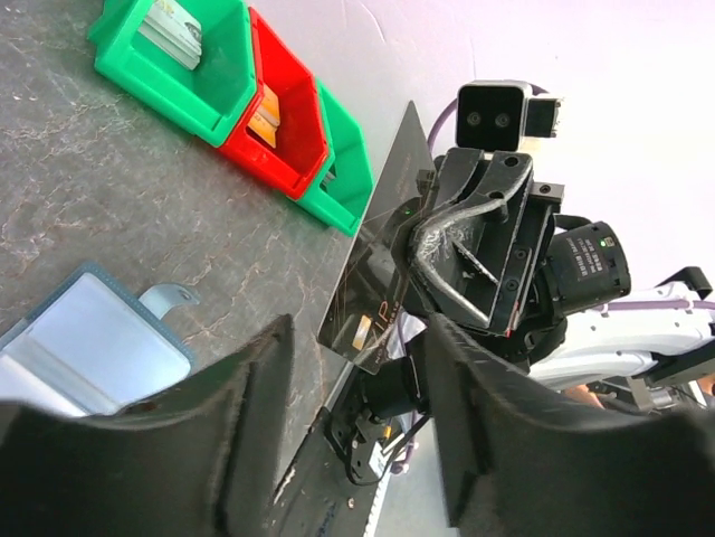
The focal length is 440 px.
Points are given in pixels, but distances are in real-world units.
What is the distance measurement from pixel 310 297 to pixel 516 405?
448mm

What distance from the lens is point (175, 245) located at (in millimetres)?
364

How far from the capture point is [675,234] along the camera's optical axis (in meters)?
0.665

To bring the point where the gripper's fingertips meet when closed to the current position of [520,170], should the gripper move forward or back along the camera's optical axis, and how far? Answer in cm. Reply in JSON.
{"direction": "forward", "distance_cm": 8.6}

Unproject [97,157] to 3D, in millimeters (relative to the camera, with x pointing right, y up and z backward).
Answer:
(-202, 85, -328)

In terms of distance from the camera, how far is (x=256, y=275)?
44.1 centimetres

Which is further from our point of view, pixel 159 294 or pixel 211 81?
pixel 211 81

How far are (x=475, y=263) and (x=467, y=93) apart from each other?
0.411ft

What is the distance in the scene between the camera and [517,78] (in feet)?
2.063

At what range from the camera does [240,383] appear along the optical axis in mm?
88

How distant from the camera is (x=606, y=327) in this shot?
1.284 ft

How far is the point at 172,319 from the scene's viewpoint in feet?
1.091

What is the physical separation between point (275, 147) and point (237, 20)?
14.6 cm

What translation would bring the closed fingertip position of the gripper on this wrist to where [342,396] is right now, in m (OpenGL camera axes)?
(-0.022, -0.119, -0.330)

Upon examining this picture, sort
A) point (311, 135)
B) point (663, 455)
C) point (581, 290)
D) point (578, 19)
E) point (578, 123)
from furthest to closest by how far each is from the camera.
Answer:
1. point (578, 123)
2. point (578, 19)
3. point (311, 135)
4. point (581, 290)
5. point (663, 455)

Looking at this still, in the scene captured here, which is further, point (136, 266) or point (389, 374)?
point (389, 374)

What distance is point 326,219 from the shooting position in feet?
1.892

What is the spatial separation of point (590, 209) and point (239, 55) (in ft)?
1.794

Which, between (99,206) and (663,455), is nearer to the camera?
(663,455)

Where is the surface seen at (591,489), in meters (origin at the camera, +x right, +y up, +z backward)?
(0.020, -0.020, -0.039)

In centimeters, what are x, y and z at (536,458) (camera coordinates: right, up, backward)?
(2.0, -2.2, -5.1)

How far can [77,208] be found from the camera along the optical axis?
29.7 cm

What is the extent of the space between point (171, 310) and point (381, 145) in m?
0.470

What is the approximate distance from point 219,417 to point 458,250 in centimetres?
15.0

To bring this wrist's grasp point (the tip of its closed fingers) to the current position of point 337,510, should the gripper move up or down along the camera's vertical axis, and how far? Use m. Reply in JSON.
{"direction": "down", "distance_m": 0.204}

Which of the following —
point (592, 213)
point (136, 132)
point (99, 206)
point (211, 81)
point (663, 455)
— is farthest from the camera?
point (592, 213)

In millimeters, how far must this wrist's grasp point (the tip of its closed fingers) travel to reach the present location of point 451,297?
60
